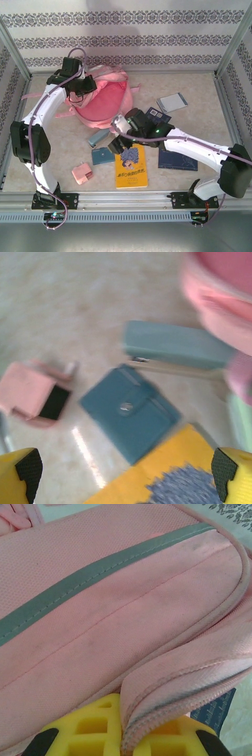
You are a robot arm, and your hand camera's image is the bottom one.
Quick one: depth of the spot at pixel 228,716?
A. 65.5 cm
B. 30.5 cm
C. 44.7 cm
C. 44.7 cm
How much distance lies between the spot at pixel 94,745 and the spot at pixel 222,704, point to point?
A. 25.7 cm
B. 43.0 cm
B. 43.0 cm
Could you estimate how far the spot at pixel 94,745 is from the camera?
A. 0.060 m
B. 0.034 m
A. 0.060 m
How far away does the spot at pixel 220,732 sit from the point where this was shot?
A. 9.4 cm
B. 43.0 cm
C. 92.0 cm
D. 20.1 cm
B. 43.0 cm
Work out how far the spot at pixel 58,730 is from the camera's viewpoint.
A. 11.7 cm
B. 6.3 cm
B. 6.3 cm
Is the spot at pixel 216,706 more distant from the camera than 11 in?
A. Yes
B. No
A. Yes
